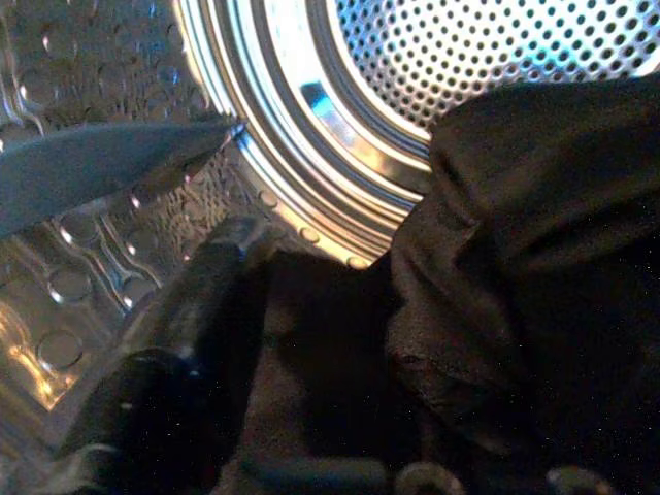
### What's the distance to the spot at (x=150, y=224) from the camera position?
34.7 centimetres

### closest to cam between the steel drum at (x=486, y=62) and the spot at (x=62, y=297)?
the spot at (x=62, y=297)

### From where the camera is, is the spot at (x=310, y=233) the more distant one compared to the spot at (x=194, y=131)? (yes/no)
yes

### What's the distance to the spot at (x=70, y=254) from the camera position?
26.6 centimetres

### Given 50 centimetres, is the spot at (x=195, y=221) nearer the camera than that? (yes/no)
yes

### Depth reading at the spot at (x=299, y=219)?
44.1 centimetres

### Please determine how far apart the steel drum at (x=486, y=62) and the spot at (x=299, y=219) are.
24.1 centimetres

